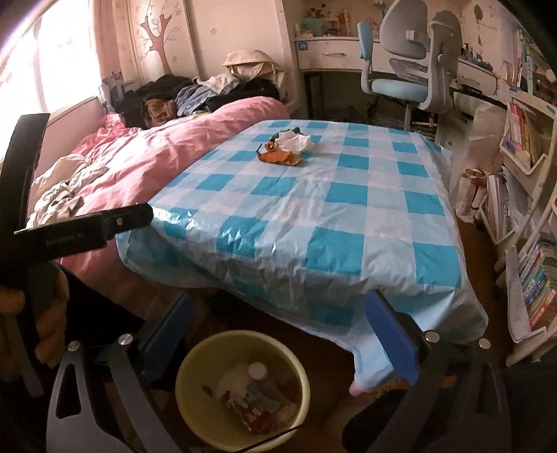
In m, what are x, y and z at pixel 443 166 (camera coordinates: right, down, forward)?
(0.404, -0.167, 0.391)

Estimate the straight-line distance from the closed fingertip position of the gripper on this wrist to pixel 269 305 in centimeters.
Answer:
18.7

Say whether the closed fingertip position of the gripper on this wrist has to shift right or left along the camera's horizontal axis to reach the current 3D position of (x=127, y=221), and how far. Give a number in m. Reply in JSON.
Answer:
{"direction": "left", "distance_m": 0.109}

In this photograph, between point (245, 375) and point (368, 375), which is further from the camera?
point (245, 375)

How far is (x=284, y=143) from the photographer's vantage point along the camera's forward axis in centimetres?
41.2

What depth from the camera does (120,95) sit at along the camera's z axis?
0.989 meters

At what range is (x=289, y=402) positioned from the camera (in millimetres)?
393

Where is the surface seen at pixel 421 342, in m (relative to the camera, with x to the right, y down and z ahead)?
(0.055, 0.041, 0.061)

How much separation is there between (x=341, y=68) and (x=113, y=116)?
1.402 meters

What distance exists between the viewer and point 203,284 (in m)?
0.391

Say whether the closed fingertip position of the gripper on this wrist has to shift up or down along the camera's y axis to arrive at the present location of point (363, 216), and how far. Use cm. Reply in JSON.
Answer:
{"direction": "up", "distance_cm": 5.7}

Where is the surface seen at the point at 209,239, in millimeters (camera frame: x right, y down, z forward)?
(-87, 7, 260)

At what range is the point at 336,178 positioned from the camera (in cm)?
32.0

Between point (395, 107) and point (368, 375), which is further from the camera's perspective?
point (395, 107)

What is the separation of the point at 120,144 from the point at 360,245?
1030 millimetres

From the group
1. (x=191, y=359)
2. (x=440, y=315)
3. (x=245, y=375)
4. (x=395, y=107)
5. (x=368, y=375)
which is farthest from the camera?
(x=395, y=107)

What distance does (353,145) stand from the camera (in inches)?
16.13

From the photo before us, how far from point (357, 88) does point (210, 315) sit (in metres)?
1.711

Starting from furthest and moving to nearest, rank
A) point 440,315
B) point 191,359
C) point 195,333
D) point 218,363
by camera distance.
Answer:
1. point 195,333
2. point 218,363
3. point 191,359
4. point 440,315

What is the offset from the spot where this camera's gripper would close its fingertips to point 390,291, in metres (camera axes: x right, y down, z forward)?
(0.106, 0.018, 0.051)

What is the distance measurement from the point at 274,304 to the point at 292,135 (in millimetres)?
322

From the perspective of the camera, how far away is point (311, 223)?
9.69 inches

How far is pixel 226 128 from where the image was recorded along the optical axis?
560mm

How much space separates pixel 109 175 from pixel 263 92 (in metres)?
0.774

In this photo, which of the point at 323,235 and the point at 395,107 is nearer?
the point at 323,235

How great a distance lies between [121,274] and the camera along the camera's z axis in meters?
0.301

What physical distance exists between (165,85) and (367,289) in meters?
1.576
